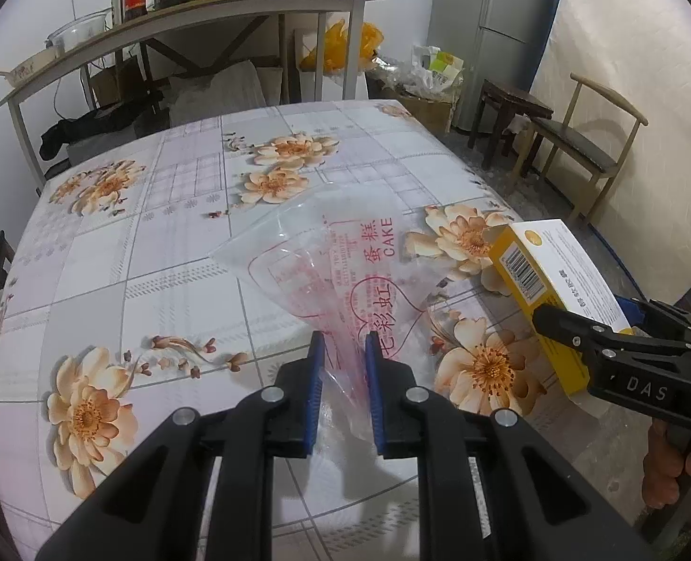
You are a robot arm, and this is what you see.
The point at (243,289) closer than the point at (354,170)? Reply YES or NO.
YES.
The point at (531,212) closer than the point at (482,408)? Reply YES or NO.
NO.
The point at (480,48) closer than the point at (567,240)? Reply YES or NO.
NO.
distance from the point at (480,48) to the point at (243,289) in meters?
Approximately 1.824 m.
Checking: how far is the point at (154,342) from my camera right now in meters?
Approximately 0.165 m.
